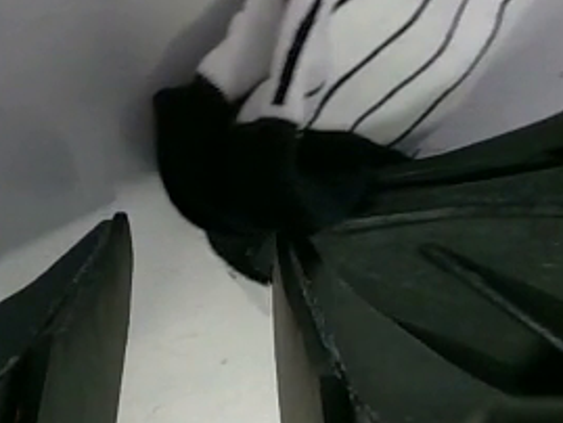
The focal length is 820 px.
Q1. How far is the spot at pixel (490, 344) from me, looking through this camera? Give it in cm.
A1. about 18.9 centimetres

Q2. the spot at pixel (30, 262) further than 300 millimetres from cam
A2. nope

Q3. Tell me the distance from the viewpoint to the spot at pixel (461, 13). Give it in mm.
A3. about 197 millimetres

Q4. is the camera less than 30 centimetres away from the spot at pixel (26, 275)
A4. yep

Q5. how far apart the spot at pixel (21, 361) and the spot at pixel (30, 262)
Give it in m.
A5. about 0.077 metres

